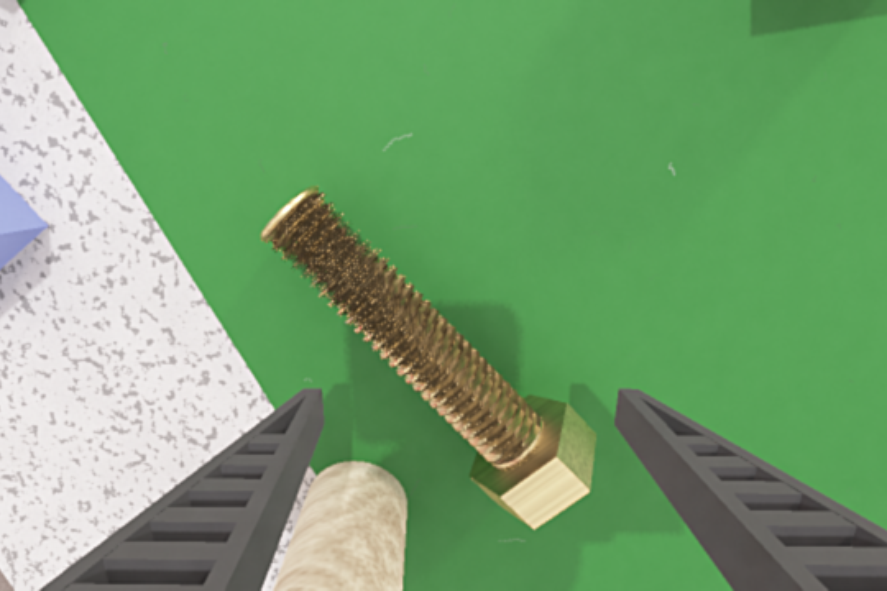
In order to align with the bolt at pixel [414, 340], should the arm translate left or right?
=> Left
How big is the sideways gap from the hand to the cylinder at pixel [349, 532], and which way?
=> Left: 3.0 cm
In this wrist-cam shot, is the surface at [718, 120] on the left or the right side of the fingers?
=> Right
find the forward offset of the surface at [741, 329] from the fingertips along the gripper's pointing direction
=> 3.5 cm
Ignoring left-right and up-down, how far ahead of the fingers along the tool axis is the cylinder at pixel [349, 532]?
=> 0.7 cm
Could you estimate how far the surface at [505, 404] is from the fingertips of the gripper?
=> 1.9 cm
